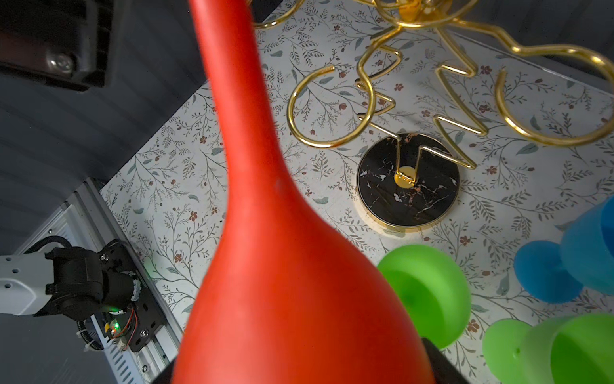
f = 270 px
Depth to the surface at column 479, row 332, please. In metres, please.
0.335 metres.
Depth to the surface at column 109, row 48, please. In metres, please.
0.103 metres.
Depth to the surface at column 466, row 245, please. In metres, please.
0.376 metres.
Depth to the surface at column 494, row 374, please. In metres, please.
0.313 metres.
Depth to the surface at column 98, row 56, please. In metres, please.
0.109 metres.
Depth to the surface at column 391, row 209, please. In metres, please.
0.405 metres.
